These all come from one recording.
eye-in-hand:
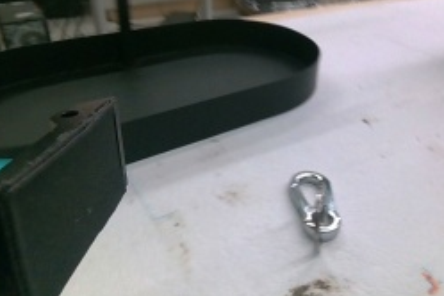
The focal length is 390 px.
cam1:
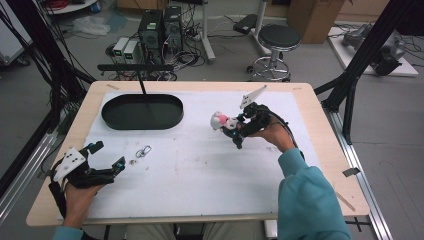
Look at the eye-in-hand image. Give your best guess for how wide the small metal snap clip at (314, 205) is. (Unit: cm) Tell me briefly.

I'd say 2.1 centimeters.

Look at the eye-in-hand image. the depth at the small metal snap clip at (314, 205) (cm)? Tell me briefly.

20.8 centimeters, roughly.

